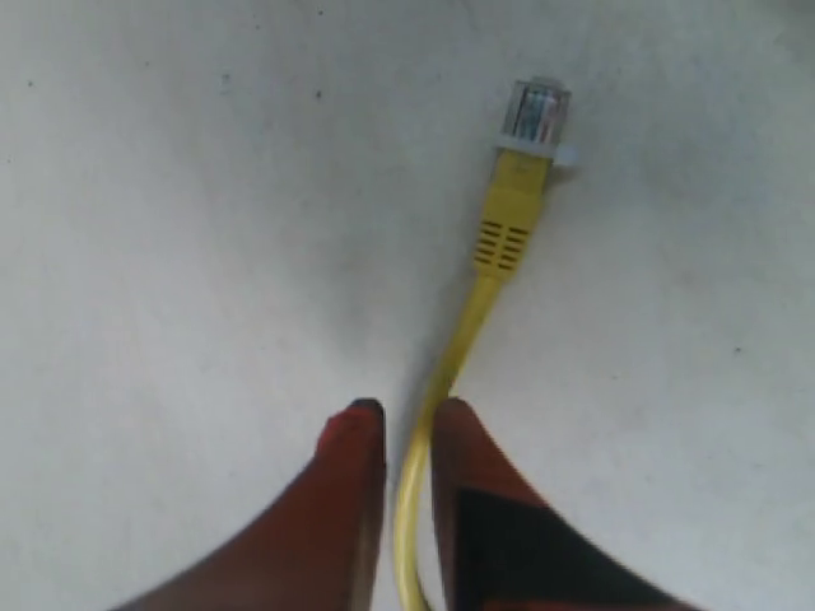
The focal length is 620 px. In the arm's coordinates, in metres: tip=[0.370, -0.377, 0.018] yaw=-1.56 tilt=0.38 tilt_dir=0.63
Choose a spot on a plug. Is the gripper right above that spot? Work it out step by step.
Plug: at (538, 113)
Going straight down, the gripper lands at: (430, 420)
Offset right in the image ≈ 0.022 m
Offset up in the image ≈ 0.065 m
Image right, in the arm's axes = (cos(yaw), sin(yaw)) = (cos(-1.56), sin(-1.56)) = (0.011, -1.000)
Image up, in the arm's axes = (-sin(yaw), cos(yaw)) = (1.000, 0.011)
Move = offset right × image right + offset up × image up = 0.022 × (0.011, -1.000) + 0.065 × (1.000, 0.011) = (0.065, -0.021) m
Target = tip + move = (0.370, -0.377) + (0.065, -0.021) = (0.435, -0.398) m
Length of the move = √(0.065² + (-0.021)²) = 0.068 m
Lined up (within 0.02 m)? 0.068 ≥ 0.02, so no
